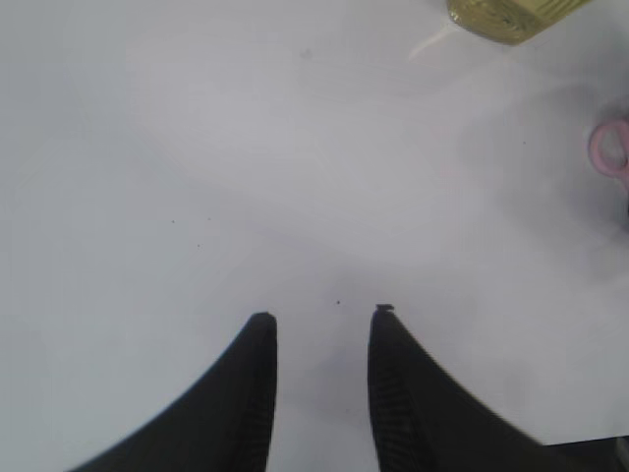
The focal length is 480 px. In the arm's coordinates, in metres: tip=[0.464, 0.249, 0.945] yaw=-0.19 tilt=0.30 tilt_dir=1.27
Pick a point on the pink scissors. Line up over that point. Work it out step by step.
Pink scissors: pixel (610, 162)
Spot straight below the gripper: (309, 250)
Offset right in the picture ≈ 0.186 m
Offset up in the picture ≈ 0.056 m
Picture right, in the arm's axes = (cos(yaw), sin(yaw)) = (cos(-0.19), sin(-0.19)) = (0.982, -0.189)
Picture up, in the arm's axes = (-sin(yaw), cos(yaw)) = (0.189, 0.982)
Move = offset right × picture right + offset up × picture up = 0.186 × (0.982, -0.189) + 0.056 × (0.189, 0.982) = (0.193, 0.020) m
New position = tip + move = (0.464, 0.249) + (0.193, 0.020) = (0.657, 0.269) m
Length of the move = √(0.193² + 0.020²) = 0.194 m
Already lined up (within 0.02 m)? 0.194 ≥ 0.02, so no
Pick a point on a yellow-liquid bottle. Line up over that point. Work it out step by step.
Yellow-liquid bottle: pixel (509, 22)
Spot straight below the gripper: (309, 250)
Offset right in the picture ≈ 0.112 m
Offset up in the picture ≈ 0.134 m
Picture right, in the arm's axes = (cos(yaw), sin(yaw)) = (cos(-0.19), sin(-0.19)) = (0.982, -0.189)
Picture up, in the arm's axes = (-sin(yaw), cos(yaw)) = (0.189, 0.982)
Move = offset right × picture right + offset up × picture up = 0.112 × (0.982, -0.189) + 0.134 × (0.189, 0.982) = (0.135, 0.110) m
New position = tip + move = (0.464, 0.249) + (0.135, 0.110) = (0.599, 0.359) m
Length of the move = √(0.135² + 0.110²) = 0.174 m
Already lined up (within 0.02 m)? 0.174 ≥ 0.02, so no
